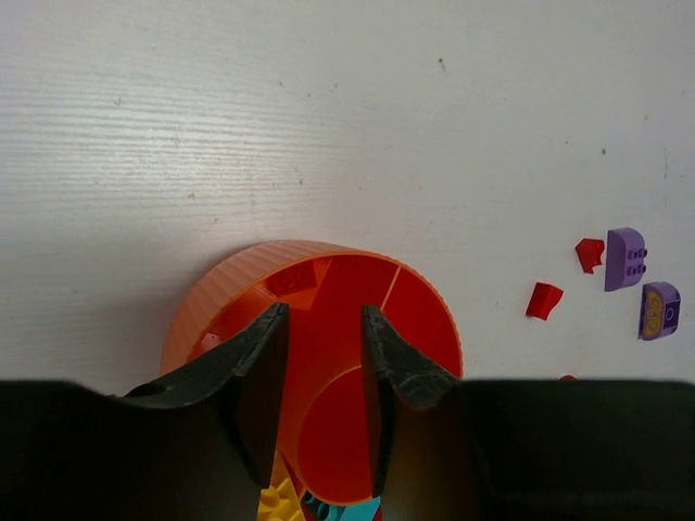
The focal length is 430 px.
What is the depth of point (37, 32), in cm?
20.3
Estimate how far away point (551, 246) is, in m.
0.388
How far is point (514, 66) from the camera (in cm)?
33.9
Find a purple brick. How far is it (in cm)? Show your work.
Location: (626, 252)
Edge pixels: (624, 287), (628, 228)
Size in pixels = √((628 - 624)² + (287 - 228)²) = 59 px
Physical size ≈ 5.9 cm
Depth = focal length × physical size / size in pixels = 430 × 5.9 / 59 = 43.0 cm
